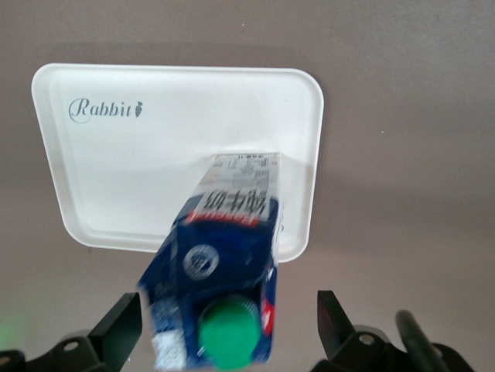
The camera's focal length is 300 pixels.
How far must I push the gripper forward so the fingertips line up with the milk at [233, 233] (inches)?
0.5 in
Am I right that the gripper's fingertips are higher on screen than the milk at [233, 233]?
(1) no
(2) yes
1
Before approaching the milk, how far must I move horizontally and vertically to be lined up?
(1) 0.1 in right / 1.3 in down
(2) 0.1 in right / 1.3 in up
2
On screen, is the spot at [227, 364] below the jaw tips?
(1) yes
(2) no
1
